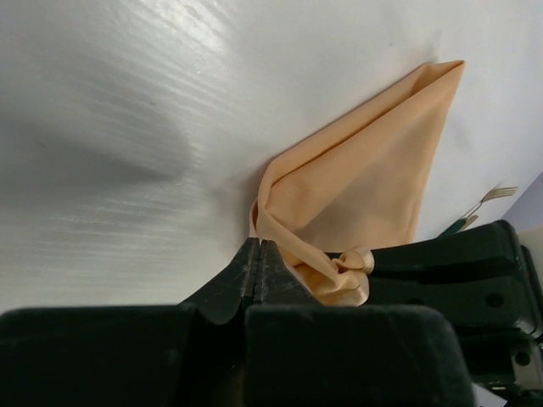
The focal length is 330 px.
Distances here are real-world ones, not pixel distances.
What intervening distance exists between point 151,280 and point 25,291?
0.06 m

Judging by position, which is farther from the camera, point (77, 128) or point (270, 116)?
point (270, 116)

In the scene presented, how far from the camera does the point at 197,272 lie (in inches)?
7.69

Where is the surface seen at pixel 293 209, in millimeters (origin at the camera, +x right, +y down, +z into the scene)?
(11, 1, 186)

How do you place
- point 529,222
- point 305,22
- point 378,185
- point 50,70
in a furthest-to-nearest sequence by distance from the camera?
point 529,222
point 378,185
point 305,22
point 50,70

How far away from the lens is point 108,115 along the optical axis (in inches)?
4.48

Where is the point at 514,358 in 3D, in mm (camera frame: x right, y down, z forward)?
(104, 65, 142)

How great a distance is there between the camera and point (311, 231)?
0.22 metres

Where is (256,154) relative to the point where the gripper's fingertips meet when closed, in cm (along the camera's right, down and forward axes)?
(-0.3, -4.3, 1.8)

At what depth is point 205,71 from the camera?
0.412ft

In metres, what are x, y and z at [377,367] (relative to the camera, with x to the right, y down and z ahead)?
(0.009, 0.015, 0.030)

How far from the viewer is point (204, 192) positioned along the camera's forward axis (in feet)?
0.53

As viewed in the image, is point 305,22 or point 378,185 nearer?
point 305,22

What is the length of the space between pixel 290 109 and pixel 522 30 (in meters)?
0.23

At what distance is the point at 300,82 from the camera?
0.16 m

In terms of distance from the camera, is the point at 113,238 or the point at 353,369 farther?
the point at 113,238

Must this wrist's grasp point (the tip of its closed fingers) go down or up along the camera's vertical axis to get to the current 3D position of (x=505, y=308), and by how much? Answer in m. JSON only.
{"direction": "down", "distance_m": 0.026}

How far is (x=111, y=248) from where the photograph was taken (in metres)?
0.15

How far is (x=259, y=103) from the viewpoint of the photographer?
0.491ft

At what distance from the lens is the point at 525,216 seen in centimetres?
73.1

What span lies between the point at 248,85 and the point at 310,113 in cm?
4.4

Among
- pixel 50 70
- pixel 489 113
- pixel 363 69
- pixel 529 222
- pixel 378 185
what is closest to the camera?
pixel 50 70

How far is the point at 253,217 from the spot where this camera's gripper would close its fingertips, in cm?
3.1

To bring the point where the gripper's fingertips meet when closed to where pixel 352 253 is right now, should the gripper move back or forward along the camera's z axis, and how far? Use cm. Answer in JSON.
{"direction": "forward", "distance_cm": 2.8}

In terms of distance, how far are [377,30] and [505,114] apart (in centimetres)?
26.6

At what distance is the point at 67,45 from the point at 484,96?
0.32 meters
